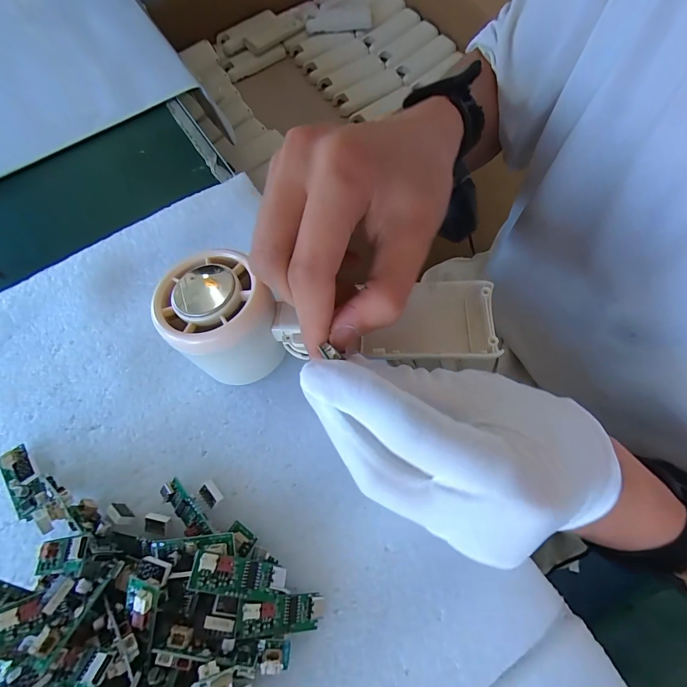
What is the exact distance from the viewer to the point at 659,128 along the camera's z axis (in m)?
0.175

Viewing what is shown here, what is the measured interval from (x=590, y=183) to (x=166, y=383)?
0.279 metres

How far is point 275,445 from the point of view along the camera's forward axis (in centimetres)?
19.3

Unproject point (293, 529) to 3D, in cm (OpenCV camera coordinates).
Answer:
(-2.5, 9.2, 17.8)

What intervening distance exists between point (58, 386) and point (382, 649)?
0.737 feet

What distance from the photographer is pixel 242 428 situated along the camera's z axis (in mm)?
197

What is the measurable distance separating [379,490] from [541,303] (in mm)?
234

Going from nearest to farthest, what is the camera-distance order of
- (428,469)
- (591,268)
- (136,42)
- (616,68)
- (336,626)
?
(428,469) < (336,626) < (616,68) < (591,268) < (136,42)

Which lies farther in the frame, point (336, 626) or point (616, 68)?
point (616, 68)

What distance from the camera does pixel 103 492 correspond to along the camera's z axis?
0.188 meters

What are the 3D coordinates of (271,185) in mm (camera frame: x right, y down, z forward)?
(-29, -64, 146)

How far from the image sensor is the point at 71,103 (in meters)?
0.376

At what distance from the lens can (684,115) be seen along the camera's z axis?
0.165 metres

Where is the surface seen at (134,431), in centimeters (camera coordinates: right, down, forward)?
(-11.6, 4.9, 20.0)

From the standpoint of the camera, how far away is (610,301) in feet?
0.782

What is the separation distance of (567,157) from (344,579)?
273mm

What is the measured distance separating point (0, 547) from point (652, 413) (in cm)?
38.7

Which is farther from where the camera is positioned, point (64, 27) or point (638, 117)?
point (64, 27)

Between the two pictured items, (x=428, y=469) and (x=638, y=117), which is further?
(x=638, y=117)

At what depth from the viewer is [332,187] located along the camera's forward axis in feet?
0.424

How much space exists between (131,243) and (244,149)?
323 millimetres

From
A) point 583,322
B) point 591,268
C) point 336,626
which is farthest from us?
point 583,322

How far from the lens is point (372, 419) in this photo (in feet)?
0.446
